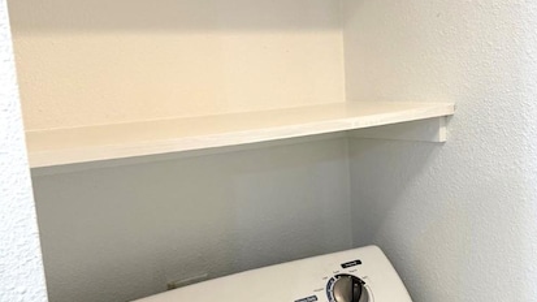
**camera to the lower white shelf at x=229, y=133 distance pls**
Close to 161 cm.

